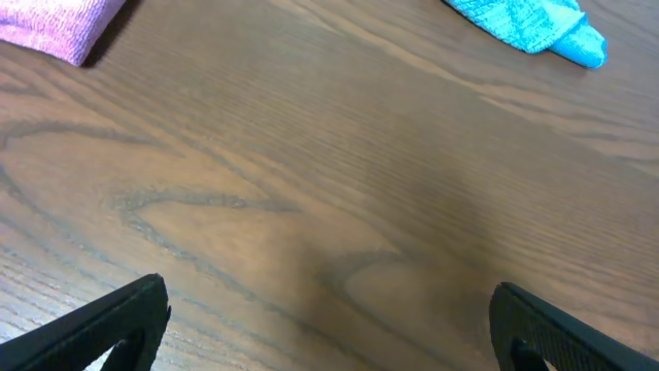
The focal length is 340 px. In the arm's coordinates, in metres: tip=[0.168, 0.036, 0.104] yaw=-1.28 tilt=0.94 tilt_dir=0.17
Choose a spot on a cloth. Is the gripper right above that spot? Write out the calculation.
Cloth: pixel (51, 26)
Where the gripper would land: (292, 336)
Offset right in the picture ≈ -0.183 m
Offset up in the picture ≈ 0.190 m
Picture right, in the arm's axes = (cos(yaw), sin(yaw)) = (cos(-1.28), sin(-1.28)) = (0.287, -0.958)
Picture up, in the arm's axes = (-sin(yaw), cos(yaw)) = (0.958, 0.287)
Move = offset right × picture right + offset up × picture up = -0.183 × (0.287, -0.958) + 0.190 × (0.958, 0.287) = (0.129, 0.230) m
Target = tip + move = (0.168, 0.036) + (0.129, 0.230) = (0.297, 0.266) m
Distance to move = √(0.129² + 0.230²) = 0.264 m
Lined up (within 0.02 m)? 0.264 ≥ 0.02, so no
